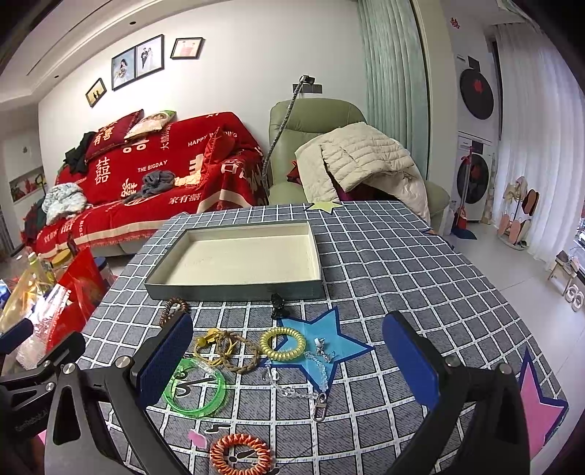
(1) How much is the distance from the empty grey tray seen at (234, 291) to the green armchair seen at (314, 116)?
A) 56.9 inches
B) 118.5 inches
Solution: A
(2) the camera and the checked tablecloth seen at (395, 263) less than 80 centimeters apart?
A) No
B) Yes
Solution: B
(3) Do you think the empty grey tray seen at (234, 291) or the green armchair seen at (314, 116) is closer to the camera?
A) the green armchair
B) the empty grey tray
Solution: B
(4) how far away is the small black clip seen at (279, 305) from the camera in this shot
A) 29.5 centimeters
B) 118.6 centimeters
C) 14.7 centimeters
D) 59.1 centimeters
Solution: A
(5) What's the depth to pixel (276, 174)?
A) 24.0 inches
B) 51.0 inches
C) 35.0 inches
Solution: B
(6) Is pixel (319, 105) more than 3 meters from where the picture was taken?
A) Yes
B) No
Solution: B
